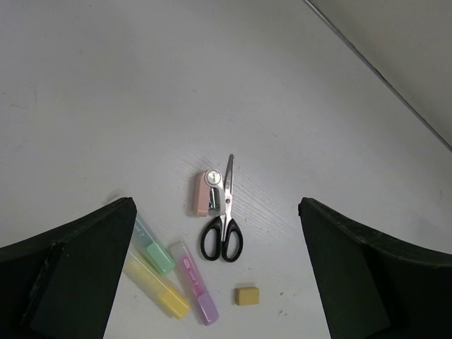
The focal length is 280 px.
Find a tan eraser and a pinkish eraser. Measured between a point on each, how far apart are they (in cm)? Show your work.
Tan eraser: at (246, 296), depth ~ 39.2 cm
Pinkish eraser: at (202, 194), depth ~ 37.2 cm
Difference across the image ~ 15.8 cm
Depth difference = 39.2 - 37.2 = 2.0 cm
Straight-line distance = sqrt(difference across the image**2 + depth difference**2) = sqrt(15.8**2 + 2.0**2) = 15.9 cm
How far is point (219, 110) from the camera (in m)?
0.42
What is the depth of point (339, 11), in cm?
53.7
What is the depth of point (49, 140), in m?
0.32
